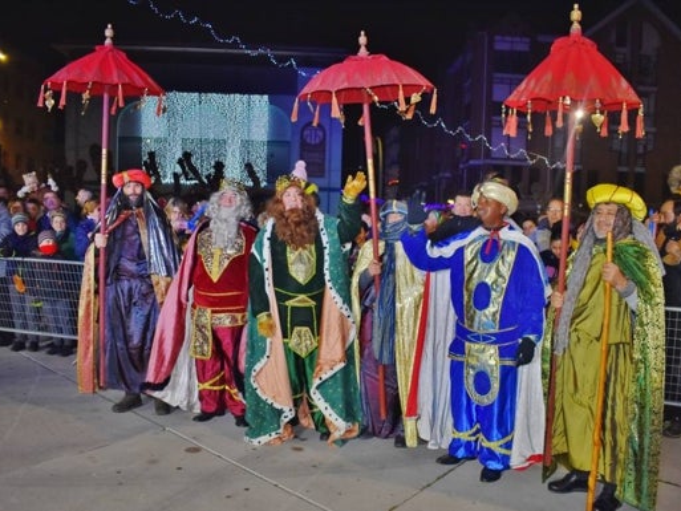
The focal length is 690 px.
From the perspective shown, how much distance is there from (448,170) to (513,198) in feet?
140

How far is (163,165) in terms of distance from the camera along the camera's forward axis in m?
25.9

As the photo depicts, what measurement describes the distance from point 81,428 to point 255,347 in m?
1.52

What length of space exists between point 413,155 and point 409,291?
55.2 m

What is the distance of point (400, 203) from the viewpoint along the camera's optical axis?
528 centimetres

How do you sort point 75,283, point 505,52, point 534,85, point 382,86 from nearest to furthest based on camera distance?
1. point 534,85
2. point 382,86
3. point 75,283
4. point 505,52

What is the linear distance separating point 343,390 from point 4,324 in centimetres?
498

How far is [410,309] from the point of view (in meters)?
4.97

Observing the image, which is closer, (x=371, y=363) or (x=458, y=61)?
(x=371, y=363)

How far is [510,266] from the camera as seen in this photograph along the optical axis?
444 centimetres

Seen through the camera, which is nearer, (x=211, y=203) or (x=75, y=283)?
(x=211, y=203)

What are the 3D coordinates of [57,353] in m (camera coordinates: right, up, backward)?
(-3.18, -1.11, -7.79)

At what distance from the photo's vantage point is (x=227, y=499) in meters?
4.11

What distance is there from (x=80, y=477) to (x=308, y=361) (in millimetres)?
1744

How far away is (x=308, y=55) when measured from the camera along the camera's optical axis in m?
25.1

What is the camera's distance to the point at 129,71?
6.05 meters

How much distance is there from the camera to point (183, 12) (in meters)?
23.3

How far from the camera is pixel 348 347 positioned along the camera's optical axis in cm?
515

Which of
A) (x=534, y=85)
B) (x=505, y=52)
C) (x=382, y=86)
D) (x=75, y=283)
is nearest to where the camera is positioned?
(x=534, y=85)

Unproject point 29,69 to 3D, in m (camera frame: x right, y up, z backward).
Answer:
(-22.77, 13.63, -50.74)

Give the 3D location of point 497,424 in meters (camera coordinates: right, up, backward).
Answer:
(1.03, -1.11, -4.49)

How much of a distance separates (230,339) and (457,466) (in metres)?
2.03

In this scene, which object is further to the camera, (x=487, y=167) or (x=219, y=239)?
(x=487, y=167)
